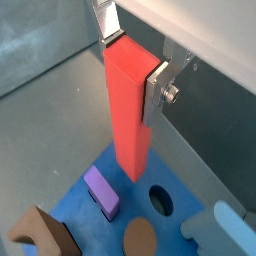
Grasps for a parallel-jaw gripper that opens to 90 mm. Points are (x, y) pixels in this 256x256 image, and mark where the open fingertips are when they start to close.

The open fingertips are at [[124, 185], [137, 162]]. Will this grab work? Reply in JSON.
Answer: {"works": false, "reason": "misses"}

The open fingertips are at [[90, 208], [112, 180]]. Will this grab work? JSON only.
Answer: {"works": true}

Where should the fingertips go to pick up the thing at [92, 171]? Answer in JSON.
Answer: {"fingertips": [[91, 209], [112, 182]]}

